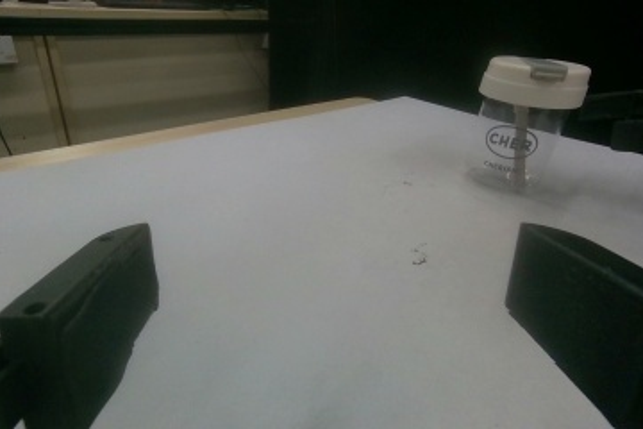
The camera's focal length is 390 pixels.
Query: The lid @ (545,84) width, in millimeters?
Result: 36 mm.
